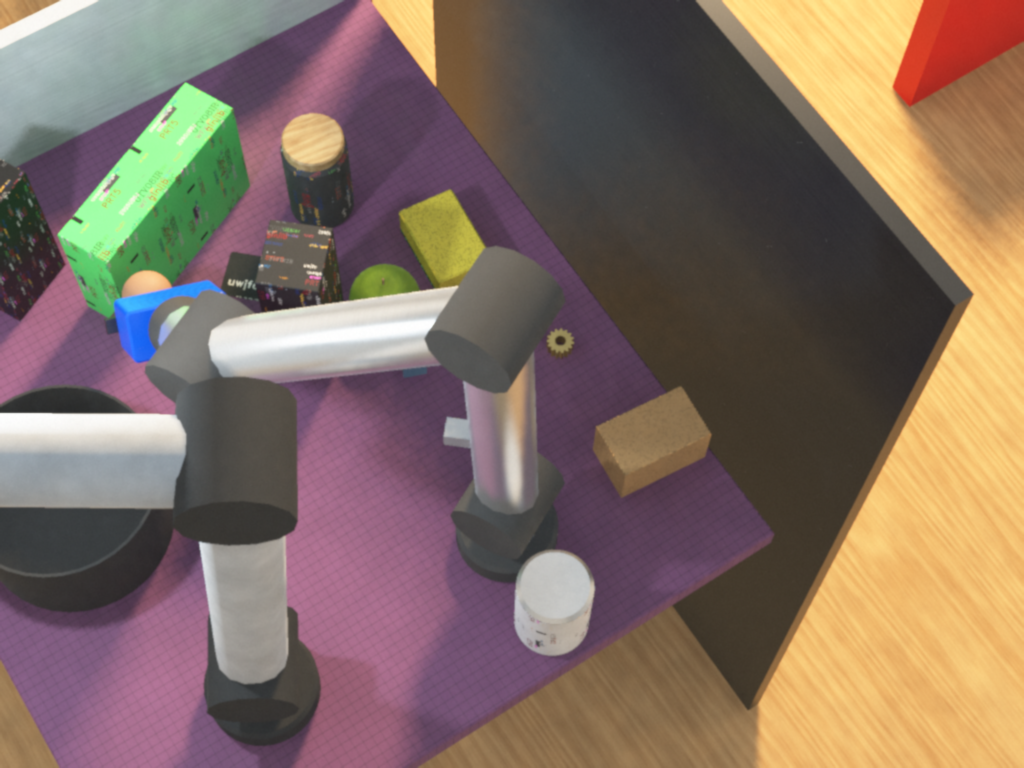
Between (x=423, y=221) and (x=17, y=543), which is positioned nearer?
(x=17, y=543)

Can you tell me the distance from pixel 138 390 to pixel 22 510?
173mm

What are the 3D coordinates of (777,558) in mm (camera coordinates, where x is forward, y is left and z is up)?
(2179, -325, -214)

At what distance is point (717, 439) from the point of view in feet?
7.051

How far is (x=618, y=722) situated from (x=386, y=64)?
1.080 meters

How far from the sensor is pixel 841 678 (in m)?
2.660

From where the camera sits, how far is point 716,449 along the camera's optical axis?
2171 millimetres

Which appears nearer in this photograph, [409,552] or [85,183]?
[409,552]

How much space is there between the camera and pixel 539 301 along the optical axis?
1.379m

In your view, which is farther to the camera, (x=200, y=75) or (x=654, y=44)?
(x=200, y=75)

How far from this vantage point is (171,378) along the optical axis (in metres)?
1.524

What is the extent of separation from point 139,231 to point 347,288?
24.5 centimetres

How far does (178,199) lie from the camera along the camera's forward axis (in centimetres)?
184.2

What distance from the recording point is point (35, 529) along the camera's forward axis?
1.807 meters

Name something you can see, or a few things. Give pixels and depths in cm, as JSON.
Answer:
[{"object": "box", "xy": [158, 199], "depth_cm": 180.2}, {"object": "sponge", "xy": [441, 239], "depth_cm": 191.8}]

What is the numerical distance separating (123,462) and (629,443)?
0.703 meters

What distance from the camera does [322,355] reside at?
4.791ft

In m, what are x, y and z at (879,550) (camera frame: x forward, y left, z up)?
(2.748, -0.567, -0.257)
